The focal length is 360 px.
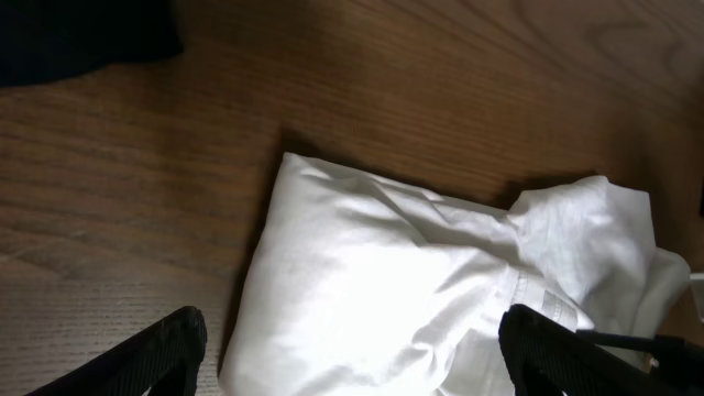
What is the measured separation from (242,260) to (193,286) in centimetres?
3.1

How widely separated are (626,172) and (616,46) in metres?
0.134

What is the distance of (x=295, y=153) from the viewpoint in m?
0.232

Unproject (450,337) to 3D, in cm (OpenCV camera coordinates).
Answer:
(6.3, 9.2, 23.6)

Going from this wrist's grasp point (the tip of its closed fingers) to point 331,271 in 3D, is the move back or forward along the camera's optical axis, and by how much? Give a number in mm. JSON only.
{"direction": "forward", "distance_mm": 109}

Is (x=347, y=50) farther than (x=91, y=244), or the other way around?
(x=347, y=50)

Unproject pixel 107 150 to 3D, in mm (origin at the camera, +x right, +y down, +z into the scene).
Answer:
(-132, -26, 189)

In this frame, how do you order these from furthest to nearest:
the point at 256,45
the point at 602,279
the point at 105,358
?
1. the point at 602,279
2. the point at 256,45
3. the point at 105,358

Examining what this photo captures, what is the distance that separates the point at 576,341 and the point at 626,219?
34.9cm

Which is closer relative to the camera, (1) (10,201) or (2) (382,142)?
(1) (10,201)

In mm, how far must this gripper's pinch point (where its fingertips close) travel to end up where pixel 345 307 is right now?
119

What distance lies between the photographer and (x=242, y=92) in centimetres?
21.8

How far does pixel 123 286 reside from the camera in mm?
194

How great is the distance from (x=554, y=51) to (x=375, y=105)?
203mm

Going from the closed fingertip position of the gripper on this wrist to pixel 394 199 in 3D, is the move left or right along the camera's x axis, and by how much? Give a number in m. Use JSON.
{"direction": "right", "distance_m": 0.028}

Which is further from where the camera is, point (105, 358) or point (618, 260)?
point (618, 260)

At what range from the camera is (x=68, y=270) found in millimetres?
183

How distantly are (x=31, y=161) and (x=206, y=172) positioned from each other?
0.081 meters

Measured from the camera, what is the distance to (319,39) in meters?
0.237

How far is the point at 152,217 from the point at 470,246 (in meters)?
0.199

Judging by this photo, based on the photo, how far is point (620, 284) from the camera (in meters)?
0.335

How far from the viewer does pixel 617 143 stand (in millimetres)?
378

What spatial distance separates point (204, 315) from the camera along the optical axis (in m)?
0.211

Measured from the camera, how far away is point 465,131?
0.291 m

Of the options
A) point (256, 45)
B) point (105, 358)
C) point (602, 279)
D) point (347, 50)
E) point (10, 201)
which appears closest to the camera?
point (105, 358)

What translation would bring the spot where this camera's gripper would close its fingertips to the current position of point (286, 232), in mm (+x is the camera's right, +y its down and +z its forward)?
(-38, -14, 107)

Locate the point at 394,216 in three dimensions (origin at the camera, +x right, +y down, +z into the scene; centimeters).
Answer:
(2.5, 1.1, 22.8)
